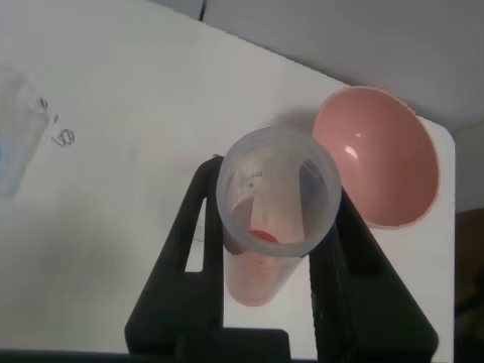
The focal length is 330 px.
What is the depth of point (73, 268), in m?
0.28
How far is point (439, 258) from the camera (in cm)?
39.8
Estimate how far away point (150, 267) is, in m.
0.30
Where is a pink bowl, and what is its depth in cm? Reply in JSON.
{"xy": [371, 132], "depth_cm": 37.4}
